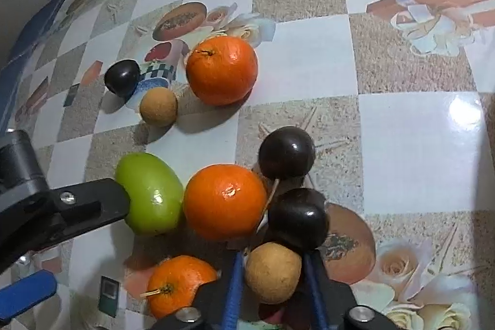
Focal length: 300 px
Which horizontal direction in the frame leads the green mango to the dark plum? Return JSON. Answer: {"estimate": "right"}
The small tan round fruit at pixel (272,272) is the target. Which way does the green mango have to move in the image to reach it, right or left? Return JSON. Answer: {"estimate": "right"}
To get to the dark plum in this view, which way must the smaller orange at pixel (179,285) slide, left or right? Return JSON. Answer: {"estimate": "right"}
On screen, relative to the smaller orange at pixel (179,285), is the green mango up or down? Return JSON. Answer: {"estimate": "up"}
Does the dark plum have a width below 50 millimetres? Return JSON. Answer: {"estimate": true}
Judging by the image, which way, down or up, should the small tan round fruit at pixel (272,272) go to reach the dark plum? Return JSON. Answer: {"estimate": "up"}
